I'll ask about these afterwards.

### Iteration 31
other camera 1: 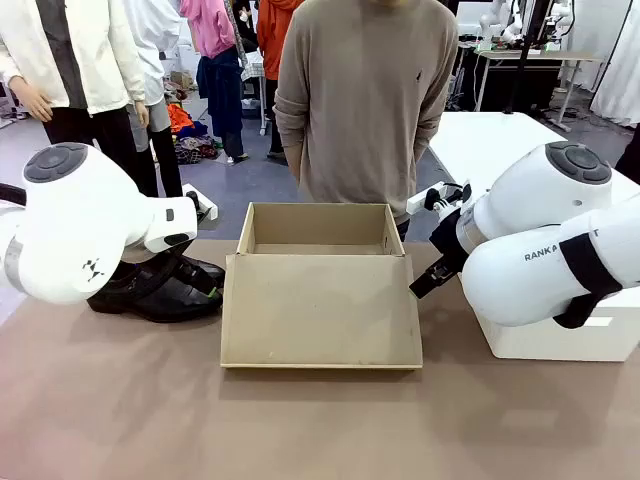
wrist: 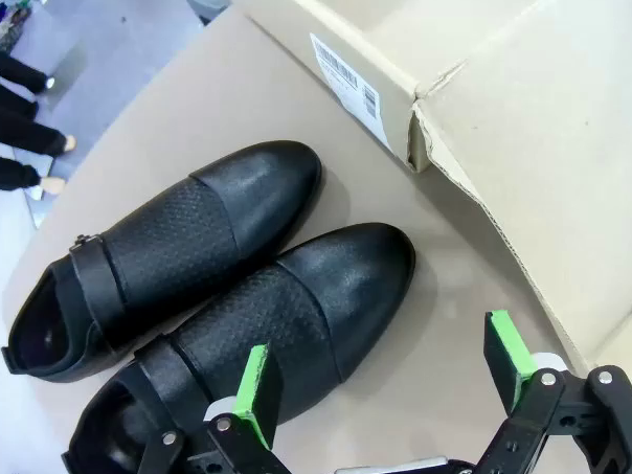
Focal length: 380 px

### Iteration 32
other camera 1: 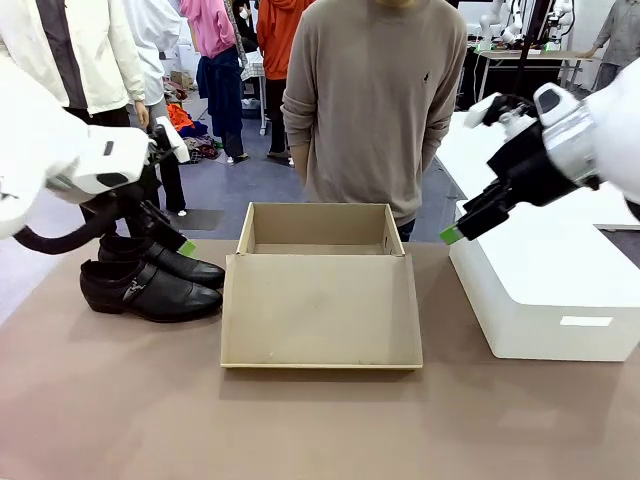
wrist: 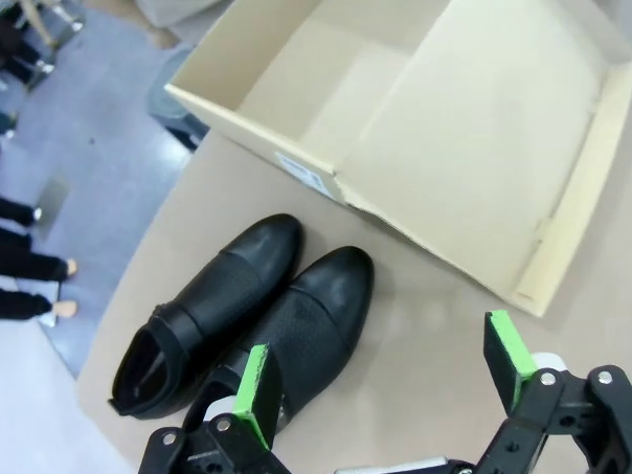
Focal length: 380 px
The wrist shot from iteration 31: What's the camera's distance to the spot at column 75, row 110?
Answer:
~160.8 centimeters
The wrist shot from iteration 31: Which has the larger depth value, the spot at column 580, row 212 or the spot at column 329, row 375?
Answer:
the spot at column 329, row 375
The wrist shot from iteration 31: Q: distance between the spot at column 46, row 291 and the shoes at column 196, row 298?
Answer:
~10.3 centimeters
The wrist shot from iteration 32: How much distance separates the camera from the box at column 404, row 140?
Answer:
~28.4 centimeters
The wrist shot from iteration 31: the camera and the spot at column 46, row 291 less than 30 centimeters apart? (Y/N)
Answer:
Y
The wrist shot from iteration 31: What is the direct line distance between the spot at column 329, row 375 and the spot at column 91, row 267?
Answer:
~15.6 centimeters
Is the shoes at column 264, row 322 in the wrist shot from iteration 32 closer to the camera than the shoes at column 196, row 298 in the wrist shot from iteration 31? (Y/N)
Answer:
N
